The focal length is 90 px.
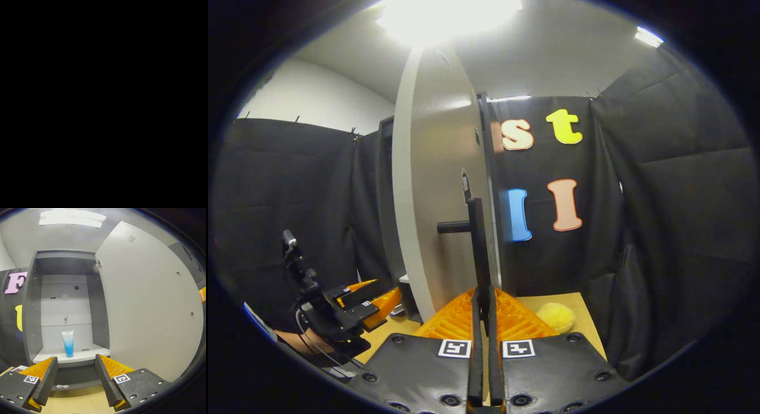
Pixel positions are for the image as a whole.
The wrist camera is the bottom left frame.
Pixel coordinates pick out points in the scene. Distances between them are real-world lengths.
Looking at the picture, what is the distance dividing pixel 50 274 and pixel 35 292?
11.80 inches

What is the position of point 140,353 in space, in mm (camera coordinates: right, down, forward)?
(132, 146, 246)

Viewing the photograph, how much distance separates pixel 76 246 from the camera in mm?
1536

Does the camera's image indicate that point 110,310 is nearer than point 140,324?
No

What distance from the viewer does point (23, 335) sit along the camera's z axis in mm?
228

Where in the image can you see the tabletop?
(76, 399)

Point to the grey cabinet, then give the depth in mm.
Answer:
[30,322], 295 mm

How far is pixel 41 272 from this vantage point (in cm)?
49.2

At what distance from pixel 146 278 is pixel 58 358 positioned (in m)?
0.458

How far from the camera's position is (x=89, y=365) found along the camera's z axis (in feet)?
1.877

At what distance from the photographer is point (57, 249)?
1.219ft

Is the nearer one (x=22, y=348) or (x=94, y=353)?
(x=94, y=353)

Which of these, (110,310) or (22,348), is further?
(22,348)

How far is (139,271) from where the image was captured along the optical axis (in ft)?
0.808

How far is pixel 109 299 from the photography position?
42.5 centimetres

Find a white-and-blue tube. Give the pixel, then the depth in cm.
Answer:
(68, 343), 34.6 cm

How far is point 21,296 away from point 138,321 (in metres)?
1.013

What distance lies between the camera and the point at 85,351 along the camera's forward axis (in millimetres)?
422

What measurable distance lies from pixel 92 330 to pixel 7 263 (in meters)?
2.381

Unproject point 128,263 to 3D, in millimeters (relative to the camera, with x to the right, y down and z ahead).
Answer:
(104, -186, 280)
